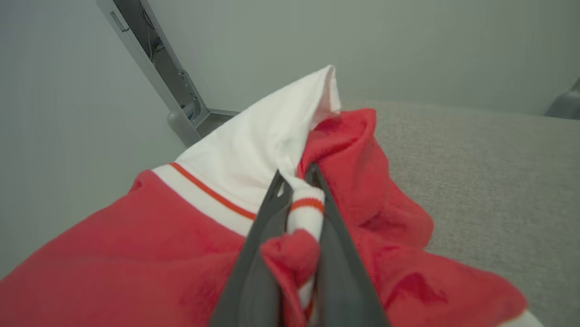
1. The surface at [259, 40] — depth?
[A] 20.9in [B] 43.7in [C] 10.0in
[A] 20.9in
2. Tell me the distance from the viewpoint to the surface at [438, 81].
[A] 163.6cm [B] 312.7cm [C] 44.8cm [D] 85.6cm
[C] 44.8cm
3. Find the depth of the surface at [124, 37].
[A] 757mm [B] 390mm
[B] 390mm
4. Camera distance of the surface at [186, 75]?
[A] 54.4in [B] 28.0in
[B] 28.0in
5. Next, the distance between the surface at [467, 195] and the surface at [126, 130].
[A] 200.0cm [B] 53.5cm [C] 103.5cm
[B] 53.5cm
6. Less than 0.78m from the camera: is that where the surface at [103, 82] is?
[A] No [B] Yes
[B] Yes
